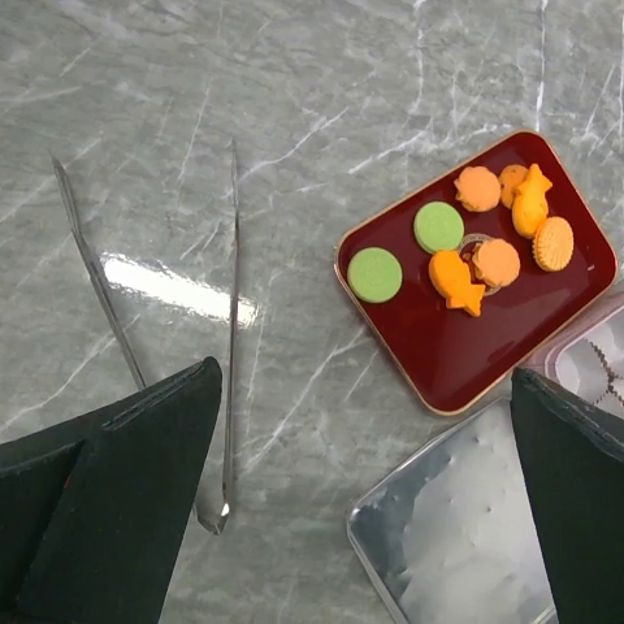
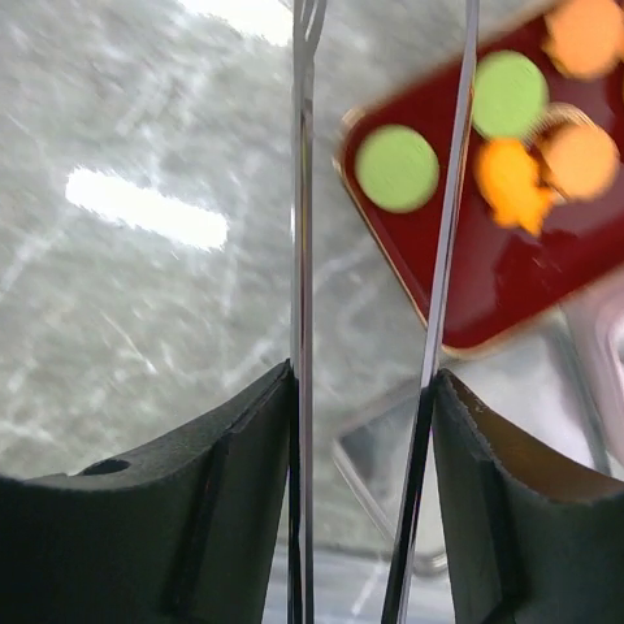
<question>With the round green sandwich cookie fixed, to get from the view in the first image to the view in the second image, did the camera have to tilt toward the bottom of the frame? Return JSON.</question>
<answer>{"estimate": "yes"}</answer>
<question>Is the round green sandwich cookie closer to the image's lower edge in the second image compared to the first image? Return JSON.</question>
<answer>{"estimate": "no"}</answer>
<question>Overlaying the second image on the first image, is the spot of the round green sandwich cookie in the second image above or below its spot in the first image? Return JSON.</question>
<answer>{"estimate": "above"}</answer>
